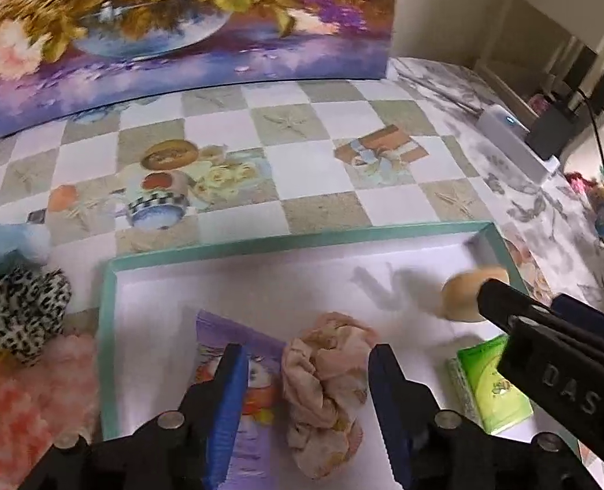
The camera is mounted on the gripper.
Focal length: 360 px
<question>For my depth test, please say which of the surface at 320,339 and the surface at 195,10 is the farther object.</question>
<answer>surface at 195,10</answer>
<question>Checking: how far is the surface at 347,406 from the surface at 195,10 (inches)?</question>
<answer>15</answer>
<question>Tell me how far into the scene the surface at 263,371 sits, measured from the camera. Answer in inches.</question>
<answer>7</answer>
